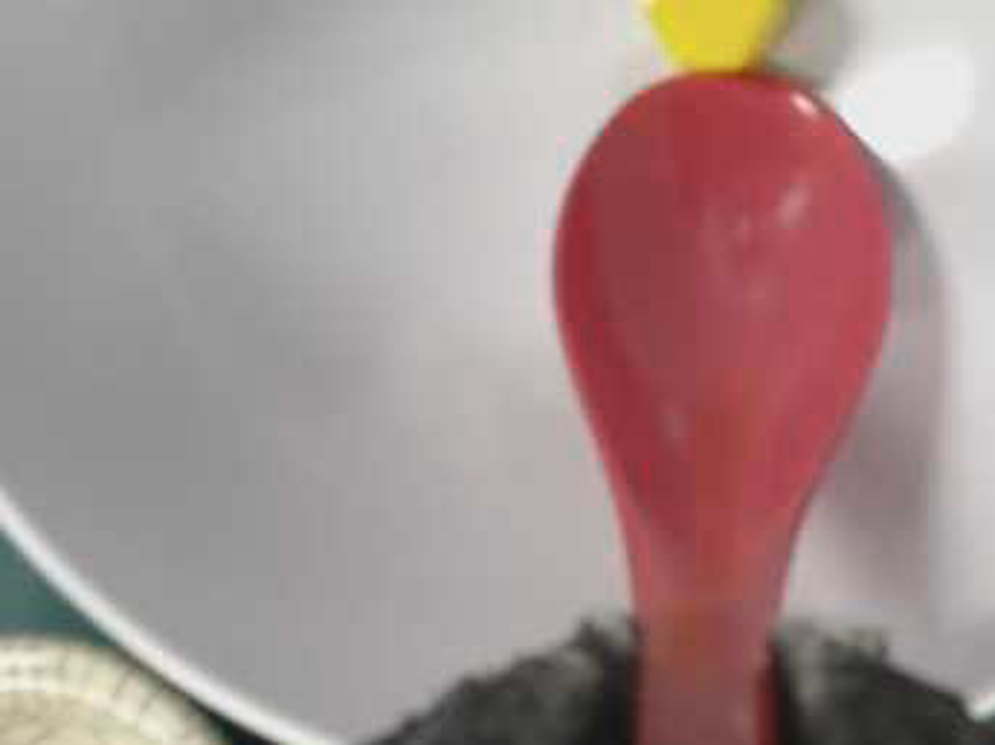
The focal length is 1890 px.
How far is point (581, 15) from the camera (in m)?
0.23
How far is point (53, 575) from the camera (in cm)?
18.8
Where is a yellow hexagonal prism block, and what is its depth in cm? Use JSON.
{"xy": [709, 10], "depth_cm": 21.4}
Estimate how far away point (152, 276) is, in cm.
21.4
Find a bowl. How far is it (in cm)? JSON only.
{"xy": [163, 294], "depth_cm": 21.5}
